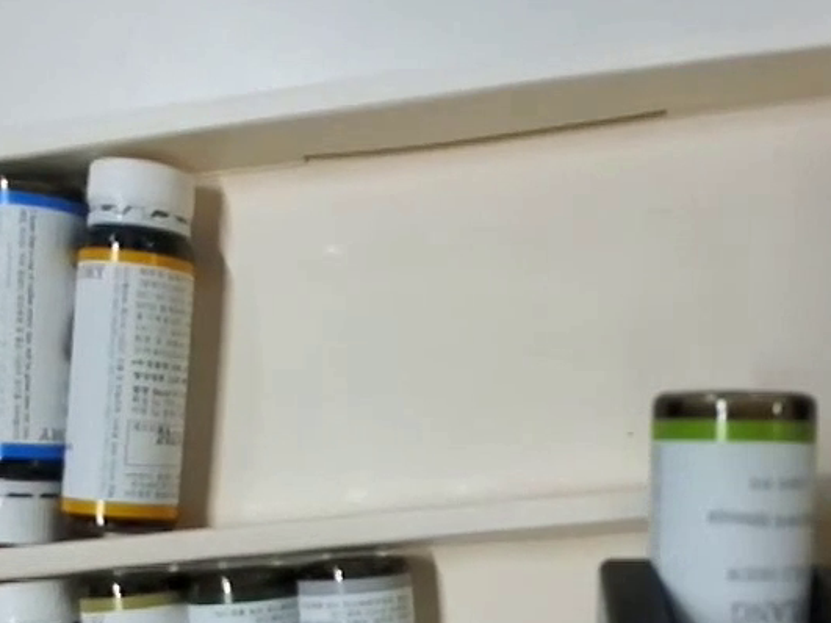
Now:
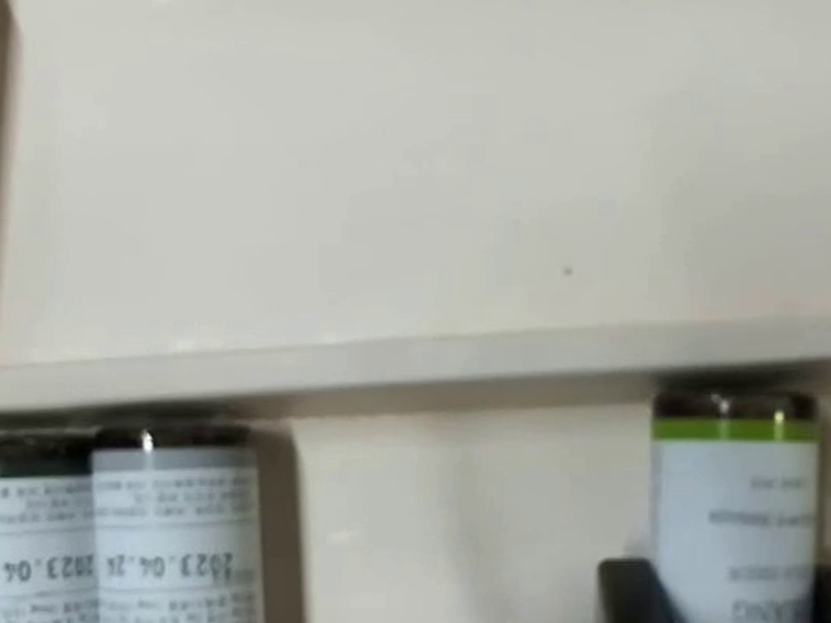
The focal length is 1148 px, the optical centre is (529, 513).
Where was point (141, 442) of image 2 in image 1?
[334, 575]
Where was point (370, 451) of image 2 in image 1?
[490, 569]
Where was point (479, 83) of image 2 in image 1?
[561, 302]
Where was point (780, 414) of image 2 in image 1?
moved
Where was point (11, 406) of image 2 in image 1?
[239, 552]
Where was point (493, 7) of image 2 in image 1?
[569, 248]
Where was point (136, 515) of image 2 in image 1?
out of view
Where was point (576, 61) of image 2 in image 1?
[630, 285]
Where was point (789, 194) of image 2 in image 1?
[790, 375]
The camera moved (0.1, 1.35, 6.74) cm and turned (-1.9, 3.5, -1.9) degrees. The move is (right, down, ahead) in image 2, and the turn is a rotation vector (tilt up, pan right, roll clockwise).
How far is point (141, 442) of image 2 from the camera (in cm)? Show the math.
Match in image 1: (334, 575)
Lens distortion: small
Without the rotation = (334, 575) rotated by (1.9, -3.5, 1.9) degrees = (260, 530)
Parallax in x = 260 - 141 = 119 px
Pixels from centre = 260 - 529 = -269 px
Depth = (focal length × move right - pixels from centre × move ahead) / parallax = (1148 × 0.1 - (-269) × 6.74) / 119 = (114.8 - (-1813.06)) / 119 = 1927.86 / 119 = 16.2 cm
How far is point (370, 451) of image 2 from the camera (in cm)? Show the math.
Match in image 1: (490, 569)
Lens distortion: small
Without the rotation = (490, 569) rotated by (1.9, -3.5, 1.9) degrees = (418, 529)
Parallax in y = 529 - 451 = 78 px
Pixels from centre = 529 - 513 = 16 px
Depth = (focal length × move down - pixels from centre × move ahead) / parallax = (1148 × 1.35 - 16 × 6.74) / 78 = (1549.8 - 107.84) / 78 = 1441.96 / 78 = 18.5 cm
